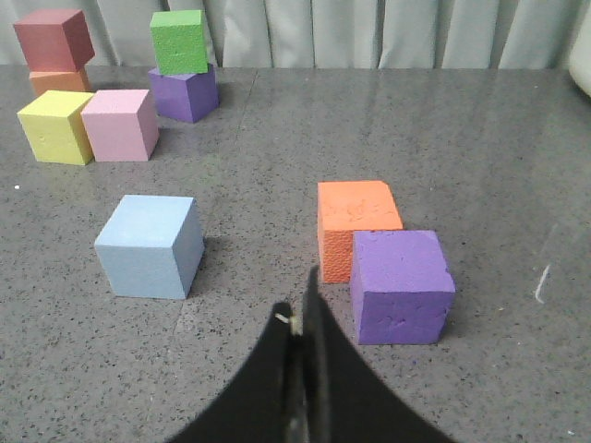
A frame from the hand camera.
### Would the purple cube at pixel 403,290 remain out of reach after the fingertips travel 33 centimetres straight toward it?
A) No
B) Yes
A

### Where the purple cube at pixel 403,290 currently is, that's where the pink cube at pixel 120,120 should go; what's the move in the camera's left/right, up/down and forward/back directions?
A) left: 26 centimetres; up: 15 centimetres; back: 20 centimetres
B) left: 26 centimetres; down: 15 centimetres; back: 20 centimetres
C) right: 26 centimetres; down: 15 centimetres; back: 20 centimetres
D) right: 26 centimetres; up: 15 centimetres; back: 20 centimetres
C

